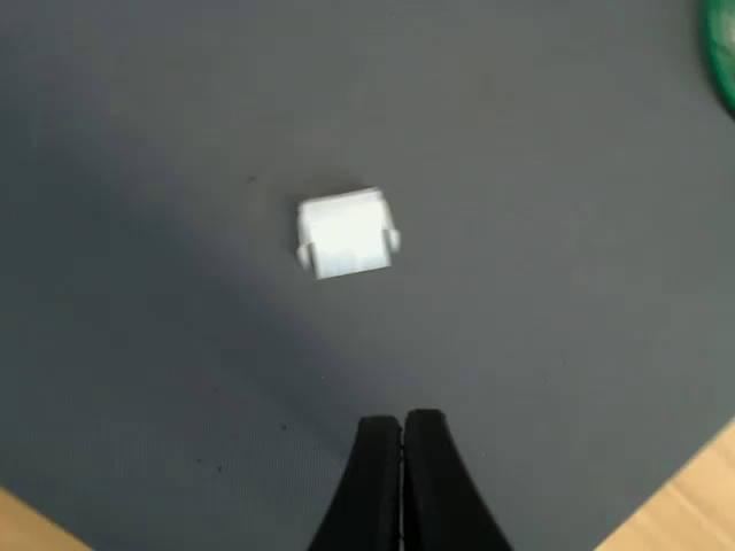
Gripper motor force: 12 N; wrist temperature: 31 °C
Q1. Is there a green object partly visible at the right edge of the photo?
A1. Yes, there is.

Q2. what's the real distance the point at column 420, row 374 to the tiny white terminal at pixel column 346, row 233
A rough figure will do.
A2. roughly 6 cm

Q3. Depth of the point at column 586, row 483 from the viewer? A rough figure will do.
A3. roughly 25 cm

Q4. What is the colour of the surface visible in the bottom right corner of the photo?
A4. Light brown

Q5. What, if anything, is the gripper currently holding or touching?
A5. The gripper is not holding or touching anything.

Q6. What is the Euclidean distance between the point at column 216, row 88 and the point at column 286, row 476? A rough figure will do.
A6. roughly 13 cm

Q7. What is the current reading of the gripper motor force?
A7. The gripper motor force reading is 12 N.

